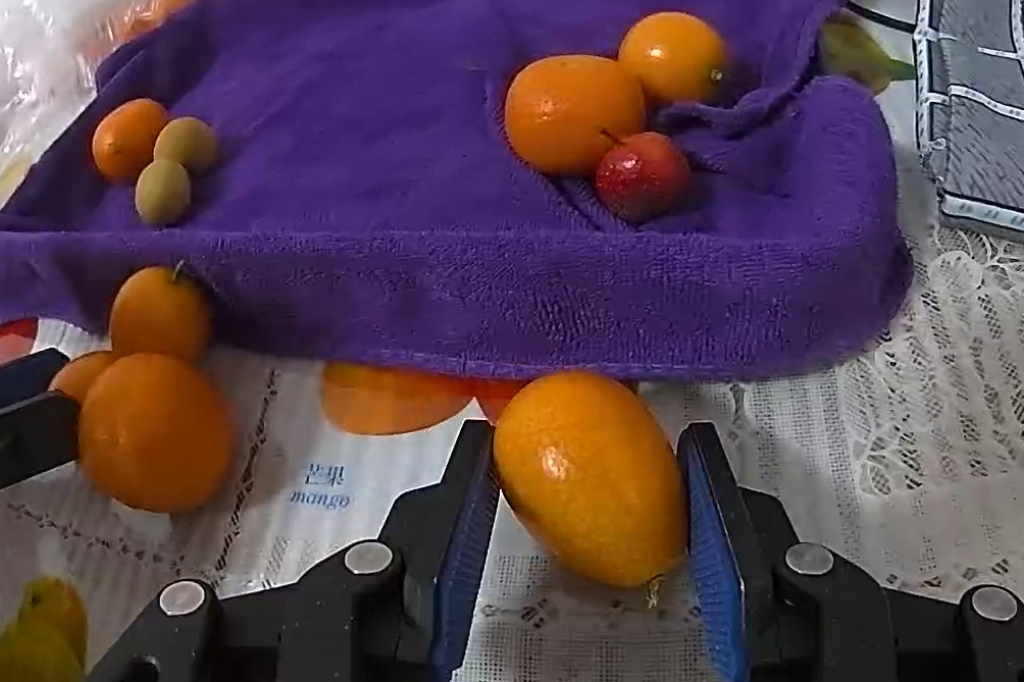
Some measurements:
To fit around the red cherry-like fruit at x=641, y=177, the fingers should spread 2.4 centimetres.
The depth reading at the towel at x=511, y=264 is 12.4 centimetres.
